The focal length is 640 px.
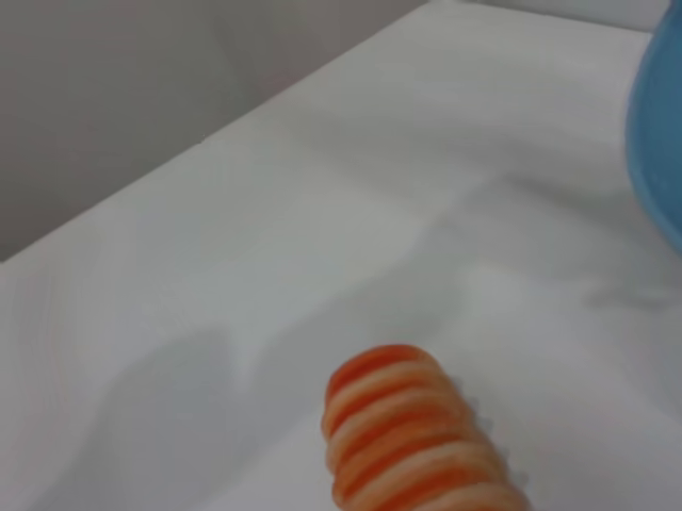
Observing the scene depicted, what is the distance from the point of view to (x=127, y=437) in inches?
14.12

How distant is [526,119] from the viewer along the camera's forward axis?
45.9 cm

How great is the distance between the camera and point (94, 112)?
2.442 feet

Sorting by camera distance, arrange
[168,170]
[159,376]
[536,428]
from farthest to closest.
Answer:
[168,170] → [159,376] → [536,428]

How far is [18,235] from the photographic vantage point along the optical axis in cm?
77.9

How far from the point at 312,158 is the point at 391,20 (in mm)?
333

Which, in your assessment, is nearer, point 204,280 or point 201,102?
point 204,280

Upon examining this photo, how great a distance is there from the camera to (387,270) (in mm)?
388

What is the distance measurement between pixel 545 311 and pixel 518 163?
0.135 metres

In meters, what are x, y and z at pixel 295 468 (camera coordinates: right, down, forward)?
(-0.024, 0.099, 0.302)

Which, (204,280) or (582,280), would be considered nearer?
(582,280)

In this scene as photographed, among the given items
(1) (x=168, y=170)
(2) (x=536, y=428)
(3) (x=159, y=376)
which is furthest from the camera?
(1) (x=168, y=170)

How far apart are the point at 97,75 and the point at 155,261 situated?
335mm

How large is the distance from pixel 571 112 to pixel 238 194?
262mm

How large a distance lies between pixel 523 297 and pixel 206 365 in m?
0.185

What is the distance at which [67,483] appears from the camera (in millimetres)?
347

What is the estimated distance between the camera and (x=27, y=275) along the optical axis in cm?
55.4

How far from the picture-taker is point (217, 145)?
0.616m

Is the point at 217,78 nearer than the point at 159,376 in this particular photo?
No

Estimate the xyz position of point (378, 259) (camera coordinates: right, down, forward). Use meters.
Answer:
(0.019, 0.001, 0.400)

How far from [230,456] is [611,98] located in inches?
13.26

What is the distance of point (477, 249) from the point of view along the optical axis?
0.374m

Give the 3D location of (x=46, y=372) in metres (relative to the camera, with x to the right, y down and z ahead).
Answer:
(-0.202, 0.077, 0.435)
